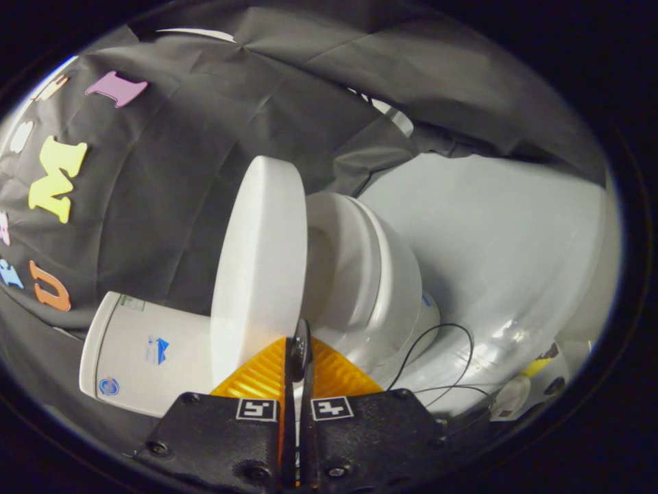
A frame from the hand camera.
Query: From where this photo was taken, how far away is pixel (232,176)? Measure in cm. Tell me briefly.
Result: 79.1 centimeters.
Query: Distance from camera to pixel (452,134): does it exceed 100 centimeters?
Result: no
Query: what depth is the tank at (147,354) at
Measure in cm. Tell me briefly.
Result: Approximately 29.3 centimeters.
